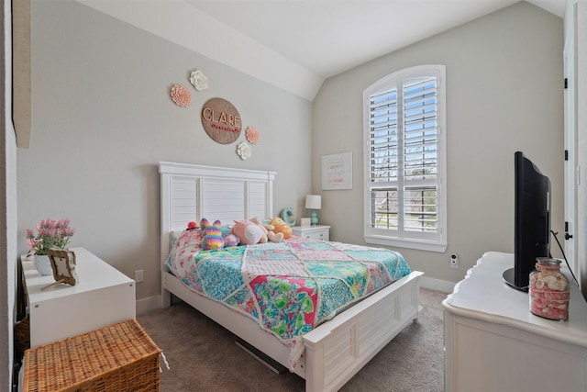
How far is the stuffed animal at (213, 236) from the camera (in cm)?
243.8
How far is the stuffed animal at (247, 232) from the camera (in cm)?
266.0
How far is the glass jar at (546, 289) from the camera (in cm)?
83.0
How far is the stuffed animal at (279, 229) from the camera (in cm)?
305.6
